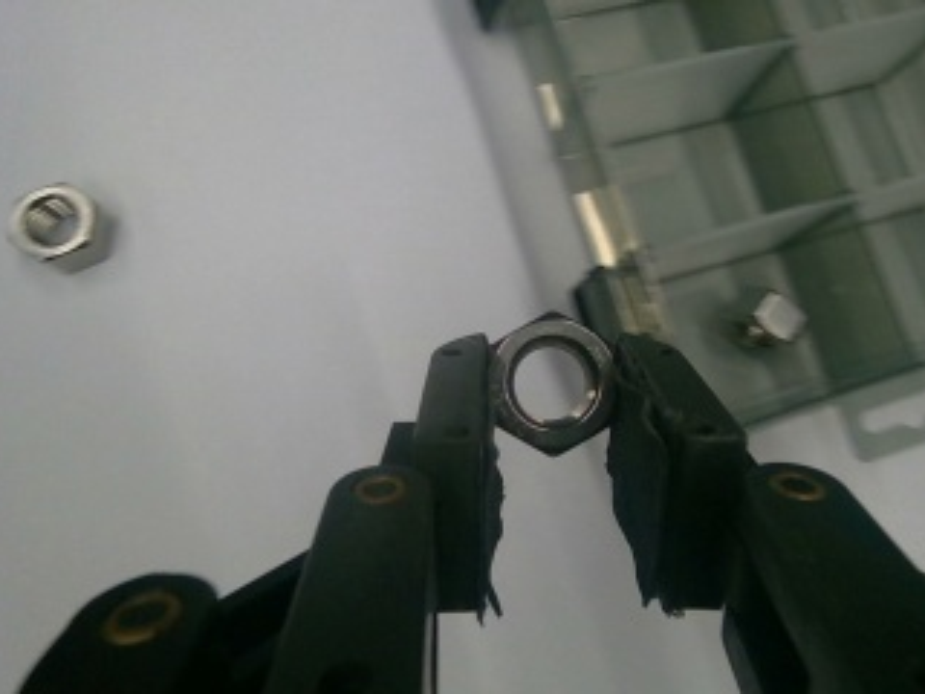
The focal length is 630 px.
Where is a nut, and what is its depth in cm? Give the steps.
Location: (553, 333)
Edge pixels: (524, 327), (580, 440)
Span in pixels = sqrt((580 - 524)^2 + (440 - 327)^2) = 126 px
True span: about 2.0 cm
Distance = focal length * true span / span in pixels = 630 * 2.0 / 126 = 10.0 cm
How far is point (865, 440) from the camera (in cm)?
16.9
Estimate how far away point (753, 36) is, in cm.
19.7
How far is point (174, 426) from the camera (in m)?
0.18
